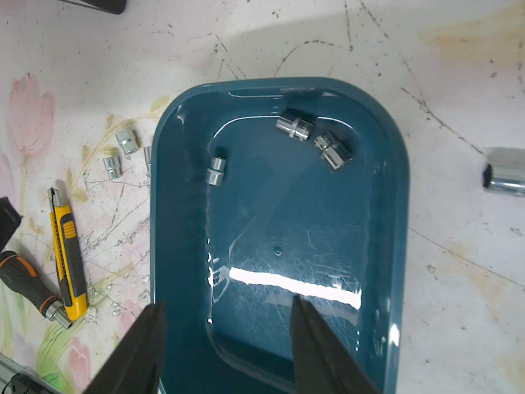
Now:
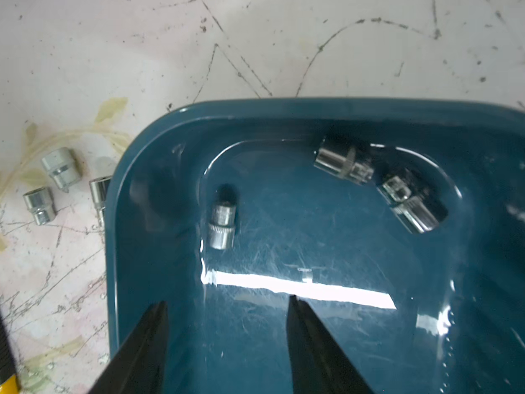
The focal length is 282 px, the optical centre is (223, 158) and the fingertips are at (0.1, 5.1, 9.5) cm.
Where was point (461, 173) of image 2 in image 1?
[364, 133]
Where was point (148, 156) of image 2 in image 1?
[175, 118]
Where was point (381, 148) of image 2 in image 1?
[318, 119]
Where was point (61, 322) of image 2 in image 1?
[119, 252]
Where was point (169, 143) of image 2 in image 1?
[189, 112]
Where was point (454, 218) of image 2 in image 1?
[361, 162]
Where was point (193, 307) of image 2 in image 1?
[203, 232]
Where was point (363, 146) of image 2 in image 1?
[307, 118]
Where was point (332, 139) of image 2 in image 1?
[286, 111]
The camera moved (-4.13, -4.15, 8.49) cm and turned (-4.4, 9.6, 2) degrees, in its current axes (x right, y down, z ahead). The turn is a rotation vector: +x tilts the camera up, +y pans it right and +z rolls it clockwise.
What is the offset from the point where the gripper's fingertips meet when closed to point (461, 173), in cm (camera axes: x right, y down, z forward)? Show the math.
Same point in image 1: (364, 133)
Lens distortion: small
Corrected for the turn = (364, 133) rotated by (4.4, -9.6, -2) degrees = (309, 109)
Shift in x = 309 − 461 = -152 px
Pixels from centre = 309 − 223 = 86 px
Depth = (focal length × move right − pixels from centre × move ahead) / shift = (282 × (-4.13) − 86 × 8.49) / (-152) = (-1164.66 − 730.14) / (-152) = -1894.8 / (-152) = 12.5 cm
Right of the camera = (x − centre x) × depth / focal length = (461 − 223) × 12.5 / 282 = 10.5 cm
Down from the camera = (y − centre y) × depth / focal length = (173 − 158) × 12.5 / 282 = 0.7 cm
Offset = (right, down, depth) − fingertips = (10.5, 0.7, 12.5) − (0.1, 5.1, 9.5) = (10.4, -4.4, 3.0) cm
If I closed now, would that point be between the fingertips? no
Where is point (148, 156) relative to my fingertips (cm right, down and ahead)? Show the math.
Same point in image 1: (175, 118)
Lens distortion: small, but non-square pixels can throw off triangulation
Depth by eye ≈ 11.2 cm
Right of the camera = (x − centre x) × depth / focal length = (148 − 223) × 11.2 / 282 = -3.0 cm
Down from the camera = (y − centre y) × depth / focal length = (156 − 158) × 11.2 / 282 = -0.1 cm
Offset = (right, down, depth) − fingertips = (-3.0, -0.1, 11.2) − (0.1, 5.1, 9.5) = (-3.1, -5.2, 1.7) cm
If I closed now, would that point be between the fingertips? no
